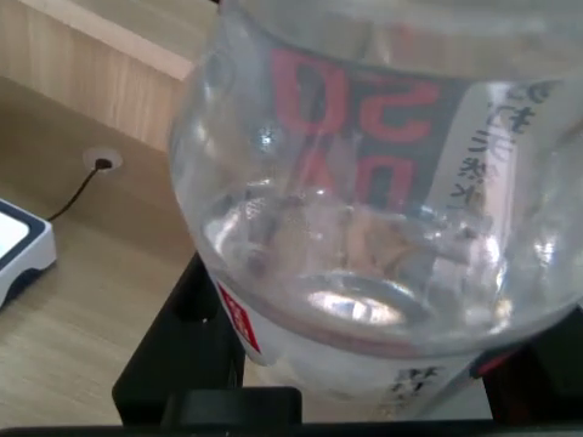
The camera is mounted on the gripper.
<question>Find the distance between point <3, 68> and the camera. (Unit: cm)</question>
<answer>~69.2 centimeters</answer>
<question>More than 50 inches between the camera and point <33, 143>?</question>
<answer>no</answer>
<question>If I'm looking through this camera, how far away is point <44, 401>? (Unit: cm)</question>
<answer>~40.6 centimeters</answer>
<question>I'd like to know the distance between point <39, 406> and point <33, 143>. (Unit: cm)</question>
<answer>~40.0 centimeters</answer>
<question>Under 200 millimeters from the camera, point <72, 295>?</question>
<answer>no</answer>
